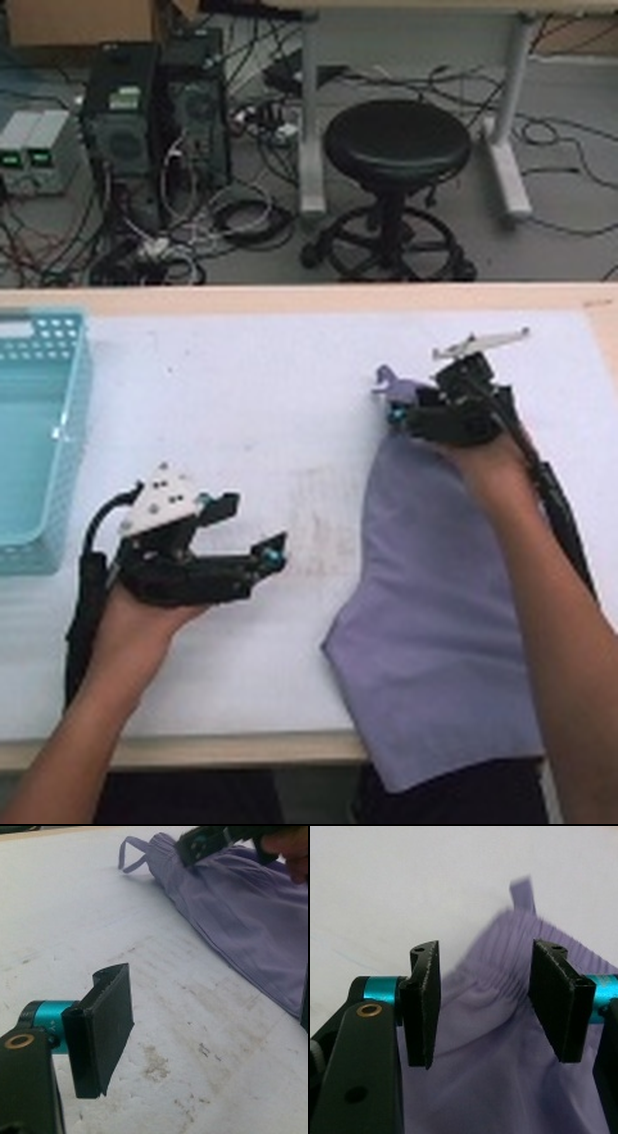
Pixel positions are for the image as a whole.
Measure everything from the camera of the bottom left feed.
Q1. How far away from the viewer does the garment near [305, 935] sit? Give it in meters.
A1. 0.241m

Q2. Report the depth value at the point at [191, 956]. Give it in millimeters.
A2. 229mm

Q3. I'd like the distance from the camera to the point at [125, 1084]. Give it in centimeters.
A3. 14.9cm

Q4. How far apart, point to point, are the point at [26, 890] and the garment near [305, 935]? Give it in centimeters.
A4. 26.4cm

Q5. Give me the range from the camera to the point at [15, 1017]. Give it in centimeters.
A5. 17.5cm

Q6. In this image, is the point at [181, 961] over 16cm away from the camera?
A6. yep

